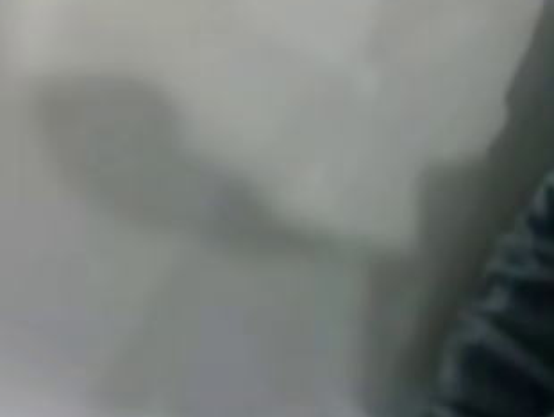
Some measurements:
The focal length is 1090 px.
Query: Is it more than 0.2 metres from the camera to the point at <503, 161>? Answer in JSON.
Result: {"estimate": false}
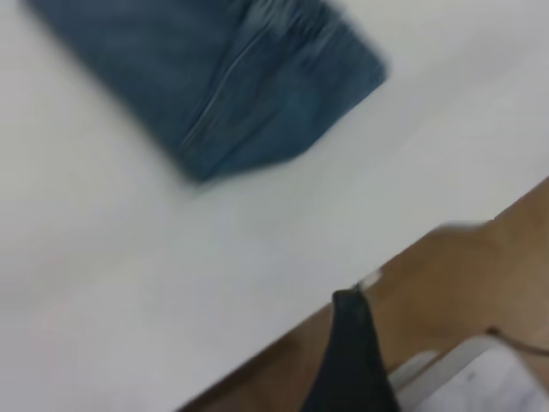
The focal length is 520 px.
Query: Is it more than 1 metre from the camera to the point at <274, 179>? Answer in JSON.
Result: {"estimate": false}
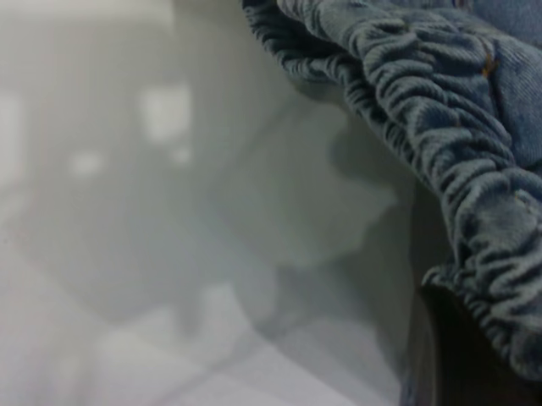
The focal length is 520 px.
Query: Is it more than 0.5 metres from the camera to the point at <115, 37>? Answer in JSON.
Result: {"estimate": false}
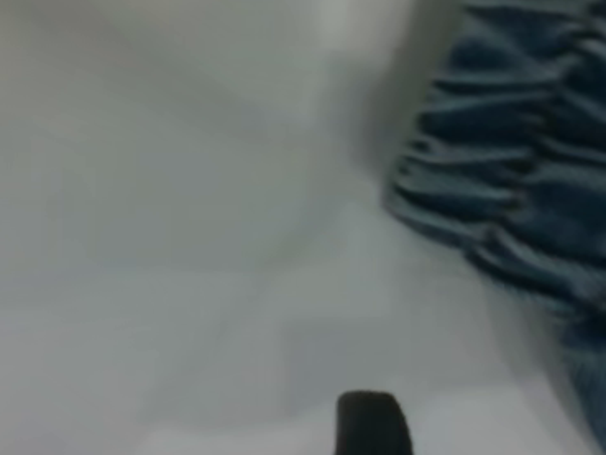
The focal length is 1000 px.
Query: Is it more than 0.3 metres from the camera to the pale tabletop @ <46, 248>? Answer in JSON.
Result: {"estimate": false}
